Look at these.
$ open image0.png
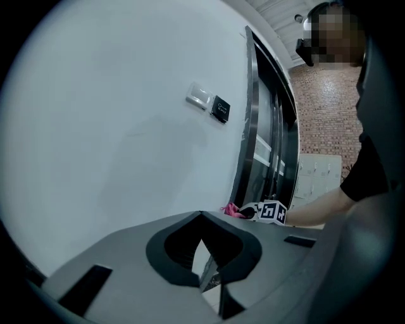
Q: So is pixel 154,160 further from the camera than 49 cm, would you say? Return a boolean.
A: False
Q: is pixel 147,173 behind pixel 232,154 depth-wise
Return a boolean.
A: False
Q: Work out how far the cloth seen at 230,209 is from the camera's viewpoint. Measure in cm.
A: About 36.0 cm
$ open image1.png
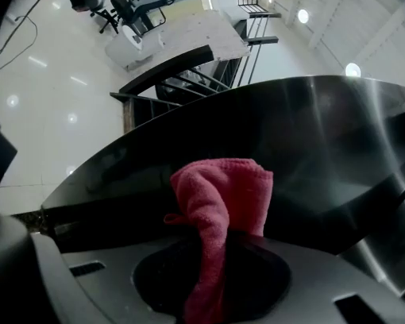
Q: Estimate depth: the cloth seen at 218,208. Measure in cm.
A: About 9.5 cm
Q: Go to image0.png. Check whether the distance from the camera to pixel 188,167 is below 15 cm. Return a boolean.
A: False
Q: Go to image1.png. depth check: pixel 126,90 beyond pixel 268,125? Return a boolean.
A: True
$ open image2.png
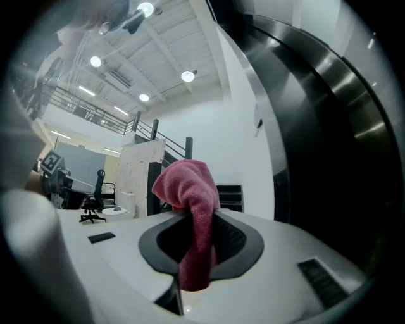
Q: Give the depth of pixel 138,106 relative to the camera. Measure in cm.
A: About 418.2 cm
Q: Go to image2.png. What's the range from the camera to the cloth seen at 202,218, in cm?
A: About 8.8 cm
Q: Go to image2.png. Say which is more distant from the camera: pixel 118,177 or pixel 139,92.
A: Pixel 139,92
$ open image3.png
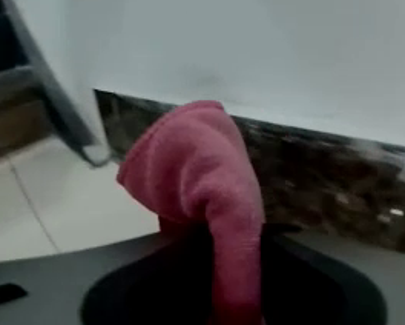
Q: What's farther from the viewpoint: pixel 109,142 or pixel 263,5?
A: Pixel 109,142
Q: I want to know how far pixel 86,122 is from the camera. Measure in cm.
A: About 39.5 cm
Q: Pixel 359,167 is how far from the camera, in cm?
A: About 12.9 cm
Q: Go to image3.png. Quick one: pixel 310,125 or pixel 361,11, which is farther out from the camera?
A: Pixel 310,125
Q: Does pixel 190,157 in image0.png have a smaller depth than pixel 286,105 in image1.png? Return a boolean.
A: False
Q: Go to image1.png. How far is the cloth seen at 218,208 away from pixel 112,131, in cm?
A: About 151.6 cm
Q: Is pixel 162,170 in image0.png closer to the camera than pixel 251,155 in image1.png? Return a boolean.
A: False
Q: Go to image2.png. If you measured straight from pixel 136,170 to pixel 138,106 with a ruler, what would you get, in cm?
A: About 449.7 cm
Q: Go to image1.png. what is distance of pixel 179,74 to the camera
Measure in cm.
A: About 134.4 cm
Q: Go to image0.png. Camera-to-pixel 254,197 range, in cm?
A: About 87.4 cm
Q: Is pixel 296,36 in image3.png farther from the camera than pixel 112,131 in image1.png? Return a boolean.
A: False
